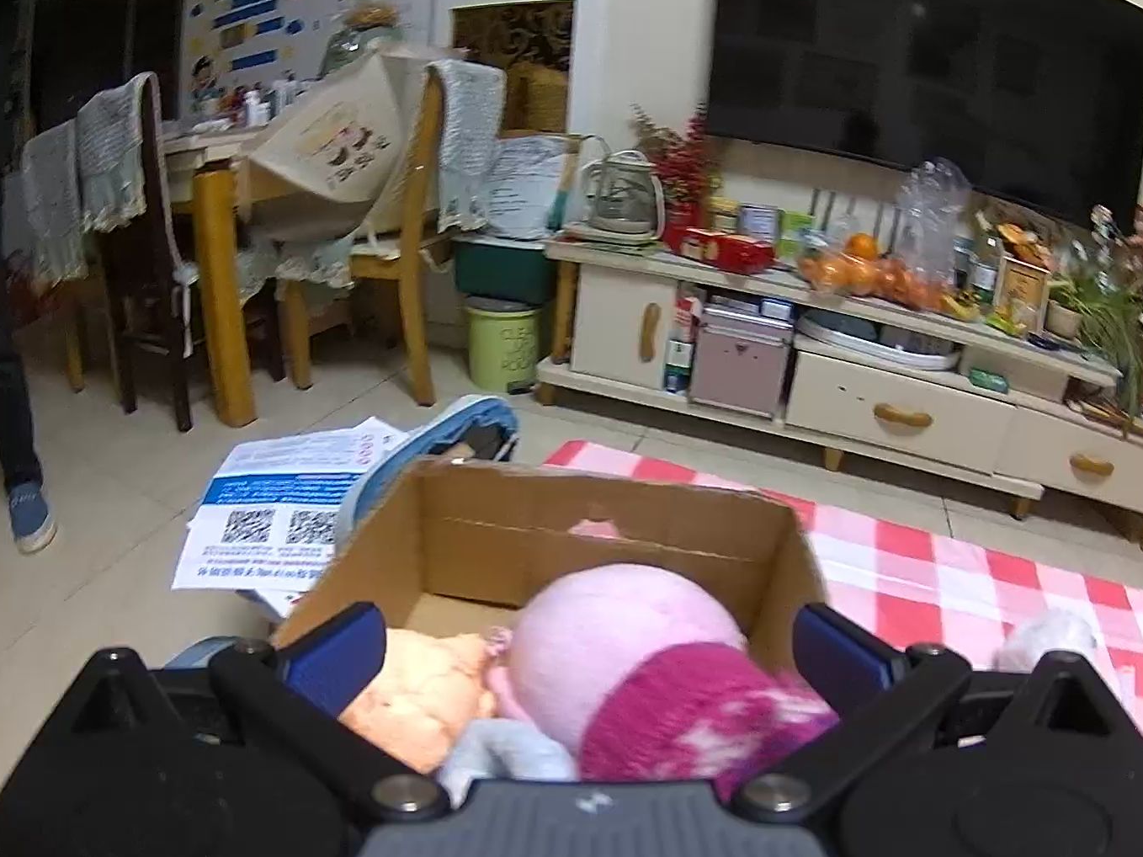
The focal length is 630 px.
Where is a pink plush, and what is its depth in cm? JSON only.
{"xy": [588, 629], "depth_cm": 23.8}
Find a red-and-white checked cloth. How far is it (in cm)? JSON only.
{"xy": [906, 583], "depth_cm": 39.5}
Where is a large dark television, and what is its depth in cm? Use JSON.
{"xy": [869, 39], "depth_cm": 107.3}
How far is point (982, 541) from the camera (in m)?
1.117
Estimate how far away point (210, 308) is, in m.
1.179
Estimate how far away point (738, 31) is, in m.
1.173
